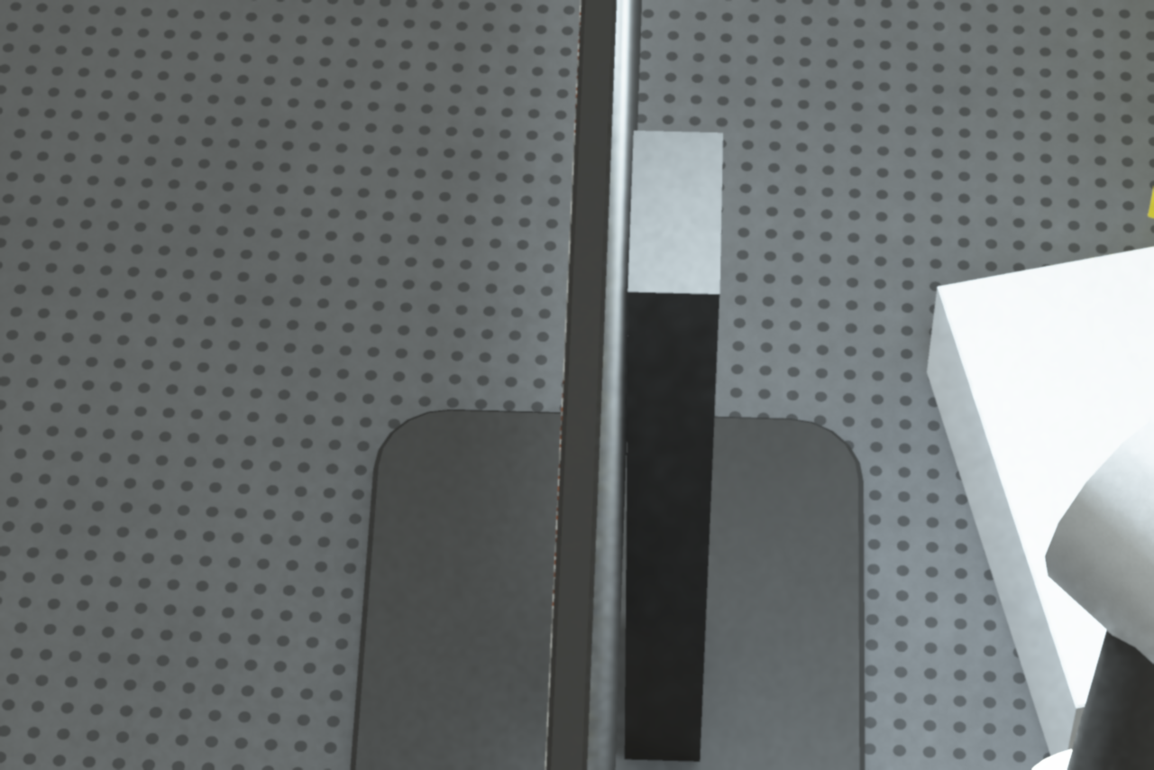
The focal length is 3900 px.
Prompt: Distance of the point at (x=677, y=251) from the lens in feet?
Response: 3.5 feet

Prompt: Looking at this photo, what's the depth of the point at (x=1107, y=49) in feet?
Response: 4.8 feet

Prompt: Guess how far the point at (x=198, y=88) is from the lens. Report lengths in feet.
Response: 4.8 feet

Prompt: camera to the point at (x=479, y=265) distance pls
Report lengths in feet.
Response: 4.6 feet

